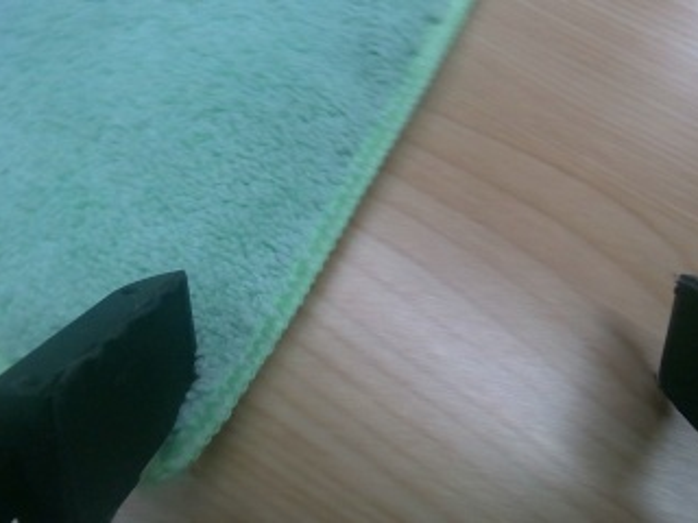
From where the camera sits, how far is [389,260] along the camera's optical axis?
109 millimetres

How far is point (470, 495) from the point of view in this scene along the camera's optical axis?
9.1cm

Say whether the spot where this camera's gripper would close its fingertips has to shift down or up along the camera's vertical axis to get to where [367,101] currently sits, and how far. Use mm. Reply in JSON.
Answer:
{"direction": "up", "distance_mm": 44}

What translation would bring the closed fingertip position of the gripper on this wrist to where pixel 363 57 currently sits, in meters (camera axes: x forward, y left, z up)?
(0.006, 0.014, 0.057)

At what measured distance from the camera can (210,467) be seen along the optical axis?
3.75 inches

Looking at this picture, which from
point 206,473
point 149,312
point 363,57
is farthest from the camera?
point 363,57

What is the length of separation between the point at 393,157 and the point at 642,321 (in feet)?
0.227

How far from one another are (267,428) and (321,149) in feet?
0.196

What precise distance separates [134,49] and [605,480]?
14.4 cm

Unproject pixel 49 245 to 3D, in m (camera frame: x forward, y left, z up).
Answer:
(0.099, 0.060, 0.003)

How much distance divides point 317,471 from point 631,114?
0.119 m

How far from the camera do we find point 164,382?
0.256ft

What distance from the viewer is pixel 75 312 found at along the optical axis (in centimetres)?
9.4

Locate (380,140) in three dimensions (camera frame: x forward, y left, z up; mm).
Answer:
(110, -8, 28)

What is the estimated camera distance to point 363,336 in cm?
10.3

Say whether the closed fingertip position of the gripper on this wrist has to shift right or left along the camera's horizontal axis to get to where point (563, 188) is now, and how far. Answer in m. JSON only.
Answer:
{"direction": "right", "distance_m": 0.036}

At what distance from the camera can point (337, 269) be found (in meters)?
0.109

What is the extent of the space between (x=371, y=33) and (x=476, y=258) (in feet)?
0.209

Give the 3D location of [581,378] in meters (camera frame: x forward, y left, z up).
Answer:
(0.097, -0.050, -0.025)

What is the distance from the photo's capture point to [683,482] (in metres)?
0.089

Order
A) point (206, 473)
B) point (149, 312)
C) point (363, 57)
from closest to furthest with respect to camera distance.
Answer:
point (149, 312) → point (206, 473) → point (363, 57)

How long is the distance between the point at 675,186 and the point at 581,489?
3.03 inches

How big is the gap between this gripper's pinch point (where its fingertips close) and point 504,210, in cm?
2.8

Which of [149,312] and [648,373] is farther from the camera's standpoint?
[648,373]

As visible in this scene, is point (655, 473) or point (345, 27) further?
point (345, 27)

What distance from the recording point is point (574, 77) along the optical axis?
5.00 inches

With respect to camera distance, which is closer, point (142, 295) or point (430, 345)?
point (142, 295)
